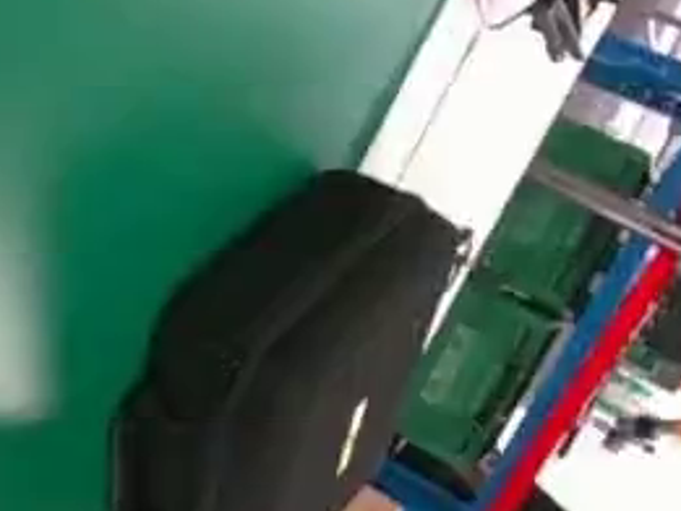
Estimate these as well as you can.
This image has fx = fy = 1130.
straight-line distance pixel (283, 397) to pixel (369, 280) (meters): 0.09
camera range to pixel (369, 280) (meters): 0.66
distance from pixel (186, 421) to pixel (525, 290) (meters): 2.00
